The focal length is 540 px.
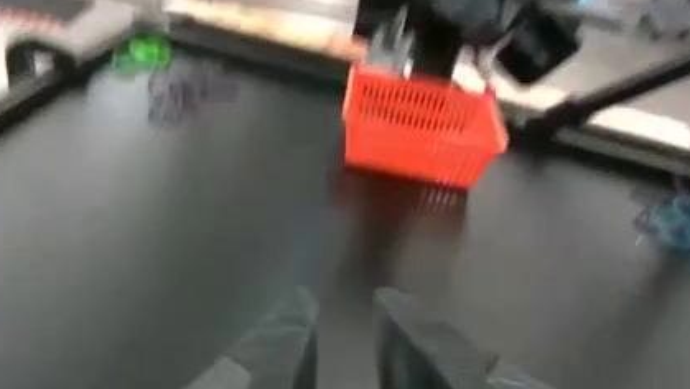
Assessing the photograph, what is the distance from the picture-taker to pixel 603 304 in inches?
16.83

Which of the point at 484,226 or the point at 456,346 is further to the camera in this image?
the point at 484,226

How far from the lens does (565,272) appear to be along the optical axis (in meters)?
0.45

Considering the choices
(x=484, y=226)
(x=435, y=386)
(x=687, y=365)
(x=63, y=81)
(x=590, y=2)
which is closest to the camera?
(x=435, y=386)

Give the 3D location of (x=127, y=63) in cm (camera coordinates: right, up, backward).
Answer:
(-24.7, 14.9, -59.2)

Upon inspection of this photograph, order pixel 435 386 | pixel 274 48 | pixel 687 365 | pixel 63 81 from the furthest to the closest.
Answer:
pixel 274 48, pixel 63 81, pixel 687 365, pixel 435 386

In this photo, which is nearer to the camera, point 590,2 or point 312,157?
point 312,157

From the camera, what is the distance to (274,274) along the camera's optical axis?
1.256 feet

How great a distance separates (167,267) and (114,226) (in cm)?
6.0

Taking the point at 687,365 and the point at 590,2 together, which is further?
the point at 590,2

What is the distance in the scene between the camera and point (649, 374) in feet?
1.24

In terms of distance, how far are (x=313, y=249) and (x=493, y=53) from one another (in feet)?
0.77

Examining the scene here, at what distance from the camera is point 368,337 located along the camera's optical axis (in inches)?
13.99

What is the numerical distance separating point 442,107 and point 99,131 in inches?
13.48

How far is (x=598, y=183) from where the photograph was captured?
578 millimetres

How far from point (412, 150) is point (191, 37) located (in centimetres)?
34.0

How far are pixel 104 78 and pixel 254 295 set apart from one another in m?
0.34

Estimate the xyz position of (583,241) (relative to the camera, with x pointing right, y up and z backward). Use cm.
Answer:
(21.0, -4.2, -49.0)

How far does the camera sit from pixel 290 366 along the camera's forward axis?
0.228ft

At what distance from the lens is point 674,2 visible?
3.75m

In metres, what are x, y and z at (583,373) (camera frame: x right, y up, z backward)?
(0.160, -0.120, -0.367)

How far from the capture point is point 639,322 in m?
0.42

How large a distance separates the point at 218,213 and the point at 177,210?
0.03 m
